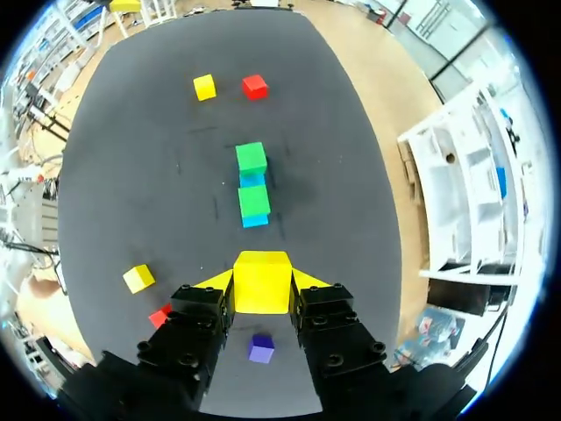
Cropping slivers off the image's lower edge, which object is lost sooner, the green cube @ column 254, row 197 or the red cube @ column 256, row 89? the green cube
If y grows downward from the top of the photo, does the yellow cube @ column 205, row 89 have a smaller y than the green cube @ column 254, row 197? yes
